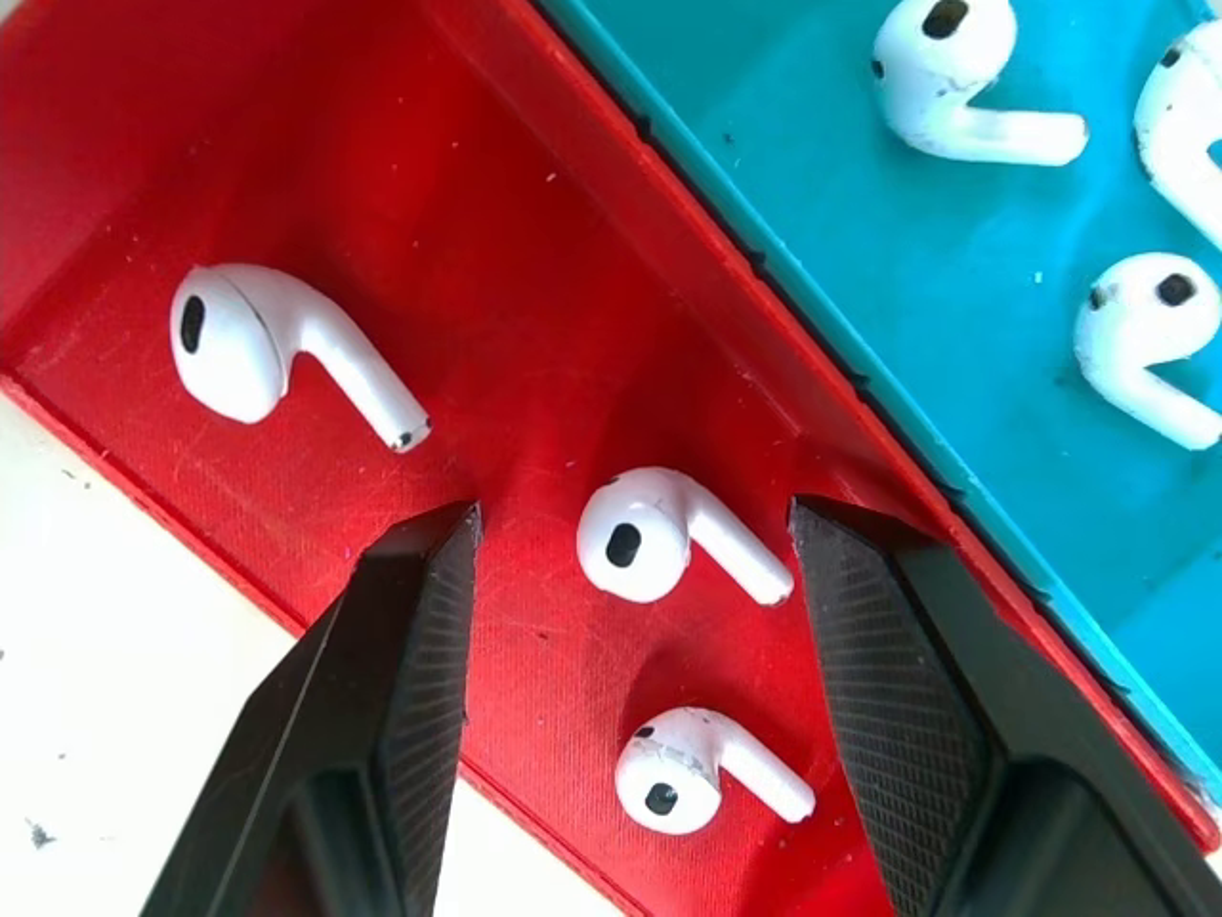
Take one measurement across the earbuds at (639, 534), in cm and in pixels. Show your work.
Physical size ≈ 2.7 cm
Endpoints: (577, 533), (755, 536)
Apparent size = √((755 − 577)² + (536 − 533)²) = 178 px
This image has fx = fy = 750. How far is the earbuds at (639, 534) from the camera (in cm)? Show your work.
Distance = focal length × physical size ÷ apparent size = 750 × 2.7 ÷ 178 = 11.4 cm
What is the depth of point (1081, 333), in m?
0.112
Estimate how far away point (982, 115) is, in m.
0.106
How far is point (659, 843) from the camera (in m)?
0.131
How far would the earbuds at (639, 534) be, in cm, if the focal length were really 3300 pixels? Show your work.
Distance = focal length × physical size ÷ apparent size = 3300 × 2.7 ÷ 178 = 50.1 cm
